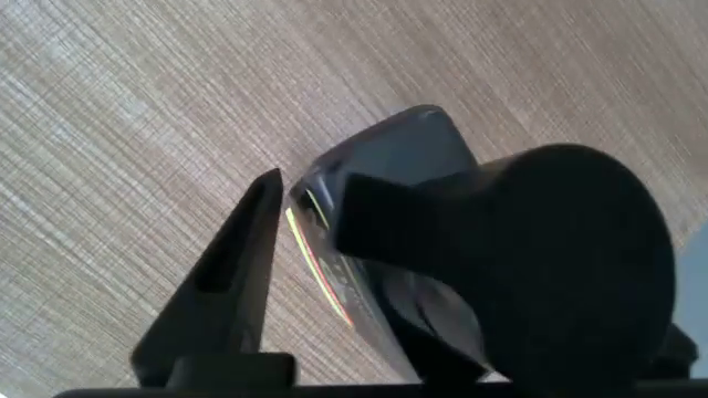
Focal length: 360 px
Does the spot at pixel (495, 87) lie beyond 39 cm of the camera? no
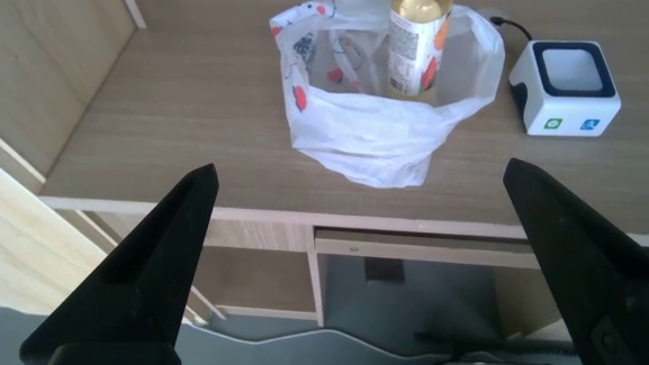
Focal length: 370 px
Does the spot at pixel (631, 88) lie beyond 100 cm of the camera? no
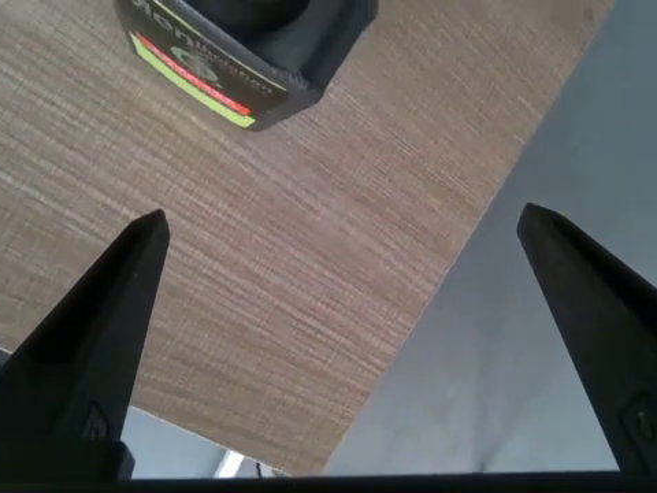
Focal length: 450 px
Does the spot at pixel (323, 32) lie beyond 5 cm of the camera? yes
